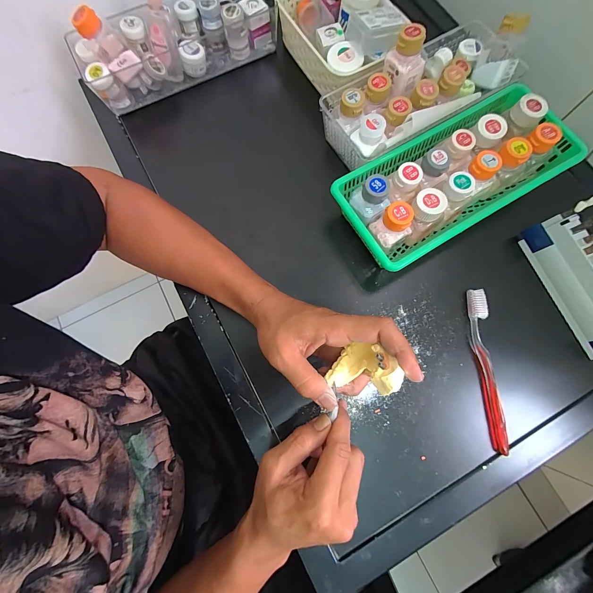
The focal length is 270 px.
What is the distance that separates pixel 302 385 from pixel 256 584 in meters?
0.203

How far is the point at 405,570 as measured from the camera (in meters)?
0.572

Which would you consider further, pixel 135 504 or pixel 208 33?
pixel 208 33

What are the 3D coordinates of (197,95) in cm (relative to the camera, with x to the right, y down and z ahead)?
(-16.8, -34.1, 46.0)

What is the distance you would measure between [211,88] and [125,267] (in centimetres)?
90.0

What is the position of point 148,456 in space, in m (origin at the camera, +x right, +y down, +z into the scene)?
(-0.176, 0.191, 0.324)

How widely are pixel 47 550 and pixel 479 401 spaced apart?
421 millimetres

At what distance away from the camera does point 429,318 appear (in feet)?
1.149

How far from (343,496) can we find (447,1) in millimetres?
855

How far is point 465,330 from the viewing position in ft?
1.139

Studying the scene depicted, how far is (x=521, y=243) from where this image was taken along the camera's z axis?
0.368m

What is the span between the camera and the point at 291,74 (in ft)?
1.560

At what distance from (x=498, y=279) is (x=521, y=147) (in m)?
0.160

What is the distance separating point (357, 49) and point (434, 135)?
0.168 meters

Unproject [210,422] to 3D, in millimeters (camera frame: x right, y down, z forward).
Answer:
(-141, 206, 444)

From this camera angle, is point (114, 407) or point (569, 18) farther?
point (569, 18)

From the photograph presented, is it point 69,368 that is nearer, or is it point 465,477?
point 69,368

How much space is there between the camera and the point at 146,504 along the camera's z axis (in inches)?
11.87

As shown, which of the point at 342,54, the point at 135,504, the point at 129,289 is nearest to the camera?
the point at 135,504

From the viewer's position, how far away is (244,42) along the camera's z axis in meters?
0.431

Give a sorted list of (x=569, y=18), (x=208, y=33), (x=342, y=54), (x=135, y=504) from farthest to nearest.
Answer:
(x=569, y=18), (x=208, y=33), (x=342, y=54), (x=135, y=504)

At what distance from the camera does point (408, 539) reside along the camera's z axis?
0.962 ft

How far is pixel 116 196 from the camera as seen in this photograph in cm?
30.2
